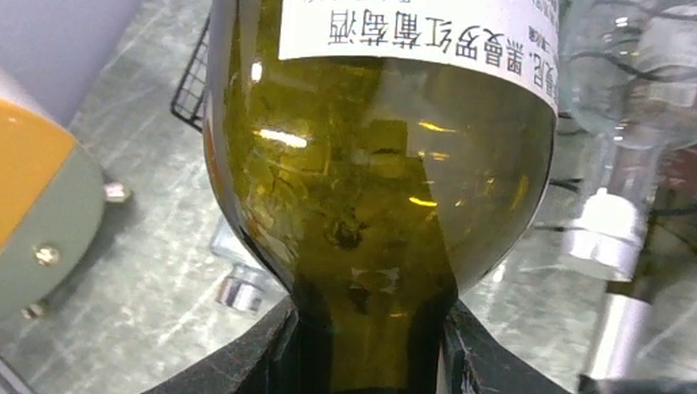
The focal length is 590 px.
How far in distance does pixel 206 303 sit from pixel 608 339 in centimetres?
36.5

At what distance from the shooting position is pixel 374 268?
0.347 feet

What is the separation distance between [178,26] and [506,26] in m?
0.683

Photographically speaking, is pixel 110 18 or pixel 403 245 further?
pixel 110 18

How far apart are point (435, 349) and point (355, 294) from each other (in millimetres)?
23

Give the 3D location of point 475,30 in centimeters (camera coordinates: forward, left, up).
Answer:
(9.8, -2.1, 2.7)

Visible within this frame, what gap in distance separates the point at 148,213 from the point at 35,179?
0.111 metres

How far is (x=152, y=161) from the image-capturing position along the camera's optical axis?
0.662m

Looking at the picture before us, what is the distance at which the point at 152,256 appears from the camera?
24.11 inches

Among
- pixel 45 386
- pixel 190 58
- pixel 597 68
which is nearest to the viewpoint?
pixel 597 68

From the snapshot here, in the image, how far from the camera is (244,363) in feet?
0.318

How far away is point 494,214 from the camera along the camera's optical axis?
0.354ft

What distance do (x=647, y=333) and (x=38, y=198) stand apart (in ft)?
1.748

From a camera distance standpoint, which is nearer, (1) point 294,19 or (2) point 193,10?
(1) point 294,19

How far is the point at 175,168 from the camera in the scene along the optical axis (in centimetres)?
64.1

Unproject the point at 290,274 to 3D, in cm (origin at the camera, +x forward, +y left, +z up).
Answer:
(11.2, 1.1, -1.5)

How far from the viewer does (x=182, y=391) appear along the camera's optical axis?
8.5cm

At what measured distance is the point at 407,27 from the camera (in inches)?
3.77

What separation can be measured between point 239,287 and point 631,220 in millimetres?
310

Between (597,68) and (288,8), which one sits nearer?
(288,8)

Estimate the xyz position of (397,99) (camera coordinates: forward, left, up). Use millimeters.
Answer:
(97, -8, 16)

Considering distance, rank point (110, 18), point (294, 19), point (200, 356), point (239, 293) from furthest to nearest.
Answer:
point (110, 18) > point (200, 356) > point (239, 293) > point (294, 19)

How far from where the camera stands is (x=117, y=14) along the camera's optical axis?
2.582 feet
